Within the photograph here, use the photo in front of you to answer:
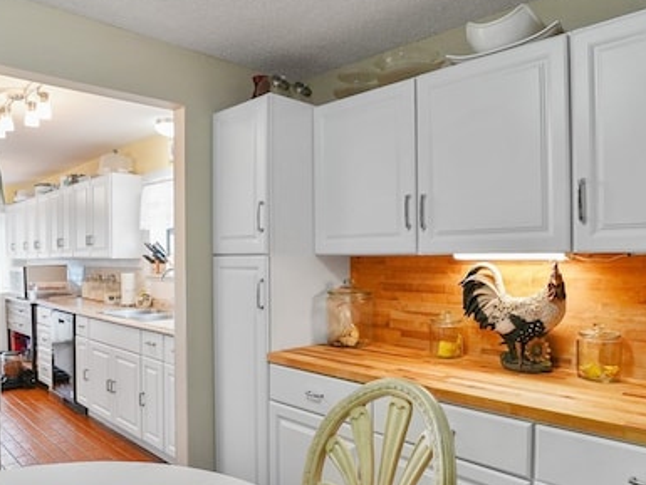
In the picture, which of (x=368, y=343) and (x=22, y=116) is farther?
(x=22, y=116)

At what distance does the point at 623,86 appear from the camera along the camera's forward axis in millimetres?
1658

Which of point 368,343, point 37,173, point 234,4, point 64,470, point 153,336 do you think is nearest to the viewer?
point 64,470

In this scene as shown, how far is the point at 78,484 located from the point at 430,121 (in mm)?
1758

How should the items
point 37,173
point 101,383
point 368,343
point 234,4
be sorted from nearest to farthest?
point 234,4, point 368,343, point 101,383, point 37,173

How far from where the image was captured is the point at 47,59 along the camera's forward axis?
2151mm

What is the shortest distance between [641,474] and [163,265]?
383cm

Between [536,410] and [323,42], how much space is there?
194 cm

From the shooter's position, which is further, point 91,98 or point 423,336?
point 91,98

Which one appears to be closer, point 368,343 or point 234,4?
point 234,4

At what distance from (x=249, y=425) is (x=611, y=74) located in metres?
2.06

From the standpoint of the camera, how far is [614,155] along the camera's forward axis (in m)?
1.66

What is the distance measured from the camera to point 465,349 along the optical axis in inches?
92.0

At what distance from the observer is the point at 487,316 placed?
2035 mm

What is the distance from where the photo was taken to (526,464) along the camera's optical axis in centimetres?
154

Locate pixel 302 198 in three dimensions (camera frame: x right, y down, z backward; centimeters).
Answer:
(-11, -21, -256)

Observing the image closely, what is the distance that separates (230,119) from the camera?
2.63m

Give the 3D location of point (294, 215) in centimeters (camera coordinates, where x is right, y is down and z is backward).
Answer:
(-14, -13, -252)

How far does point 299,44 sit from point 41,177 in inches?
215

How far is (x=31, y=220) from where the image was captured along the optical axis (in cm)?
608

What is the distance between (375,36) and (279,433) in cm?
194

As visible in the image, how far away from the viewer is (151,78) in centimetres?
249

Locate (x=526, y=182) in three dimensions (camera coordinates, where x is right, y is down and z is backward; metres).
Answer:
(0.71, -0.21, -1.85)
